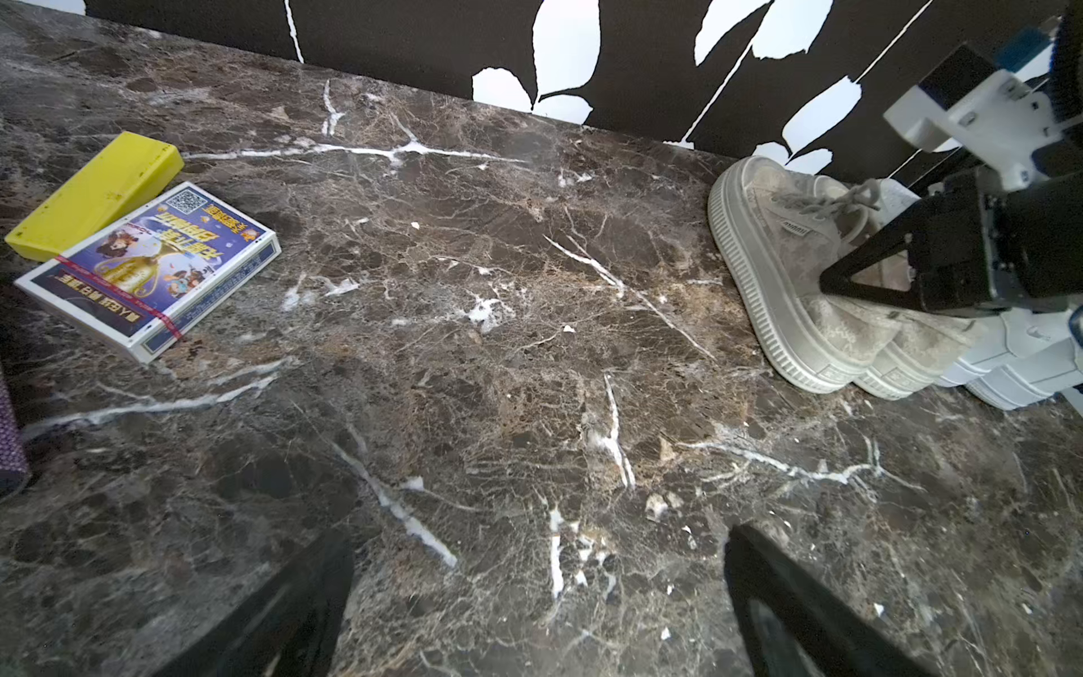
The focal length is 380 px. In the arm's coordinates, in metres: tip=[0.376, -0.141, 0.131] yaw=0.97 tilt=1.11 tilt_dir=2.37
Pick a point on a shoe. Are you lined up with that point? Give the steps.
Shoe: at (784, 221)
Spot straight below the gripper: (458, 577)
Offset right in the picture ~ 0.265 m
Offset up in the picture ~ 0.263 m
Picture right, in the arm's axes = (cos(yaw), sin(yaw)) = (cos(0.97), sin(0.97)) = (0.565, 0.825)
Picture up, in the arm's axes = (-sin(yaw), cos(yaw)) = (-0.825, 0.565)
Move = offset right * picture right + offset up * picture up = 0.265 * (0.565, 0.825) + 0.263 * (-0.825, 0.565) = (-0.067, 0.367) m
Goal = tip + move = (0.376, -0.141) + (-0.067, 0.367) = (0.309, 0.226) m
Length of the move = sqrt((-0.067)**2 + 0.367**2) = 0.373 m
Lined up (within 0.02 m)? 0.373 >= 0.02, so no
